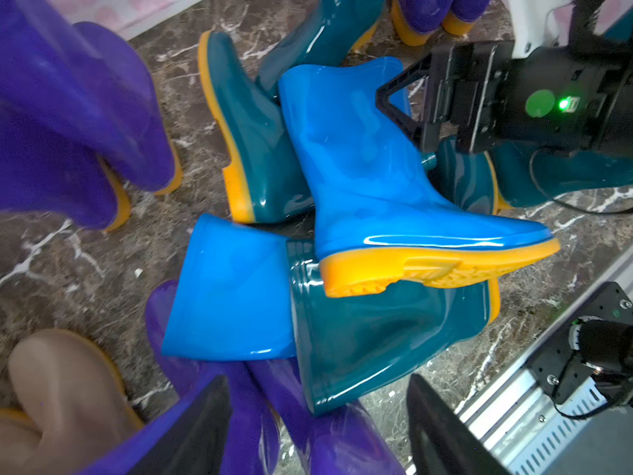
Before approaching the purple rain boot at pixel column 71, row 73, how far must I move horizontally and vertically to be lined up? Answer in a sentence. Before approaching the purple rain boot at pixel column 71, row 73, the arm must first move 0.164 m left and 0.099 m up.
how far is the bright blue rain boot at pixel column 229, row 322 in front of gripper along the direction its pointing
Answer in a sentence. Only counting the approach direction, the bright blue rain boot at pixel column 229, row 322 is forward of the fingertip plane by 0.157 m.
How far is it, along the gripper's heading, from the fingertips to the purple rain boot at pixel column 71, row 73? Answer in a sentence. The along-axis distance from the fingertips to the purple rain boot at pixel column 71, row 73 works out to 0.142 m.
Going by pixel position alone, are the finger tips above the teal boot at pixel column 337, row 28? No.
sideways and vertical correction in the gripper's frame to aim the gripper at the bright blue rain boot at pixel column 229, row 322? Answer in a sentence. Aligning the claw with the bright blue rain boot at pixel column 229, row 322 in the gripper's own frame takes 0.096 m left and 0.121 m down.
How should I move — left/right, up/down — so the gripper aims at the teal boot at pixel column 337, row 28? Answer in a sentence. To aim the arm at the teal boot at pixel column 337, row 28, jog it 0.027 m right and 0.159 m up.
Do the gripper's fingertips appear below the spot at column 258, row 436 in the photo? No.
